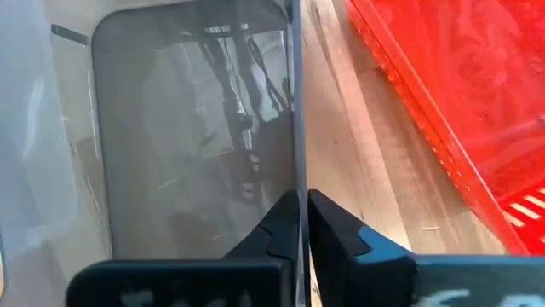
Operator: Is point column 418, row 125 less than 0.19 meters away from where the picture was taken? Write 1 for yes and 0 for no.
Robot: 1
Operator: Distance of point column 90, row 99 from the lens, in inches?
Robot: around 6.8 inches
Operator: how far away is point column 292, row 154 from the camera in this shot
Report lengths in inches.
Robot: around 6.2 inches
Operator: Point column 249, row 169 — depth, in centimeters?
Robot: around 16.2 centimeters
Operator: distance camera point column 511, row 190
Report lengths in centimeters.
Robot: around 14.0 centimeters
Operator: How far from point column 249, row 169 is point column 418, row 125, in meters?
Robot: around 0.095 meters
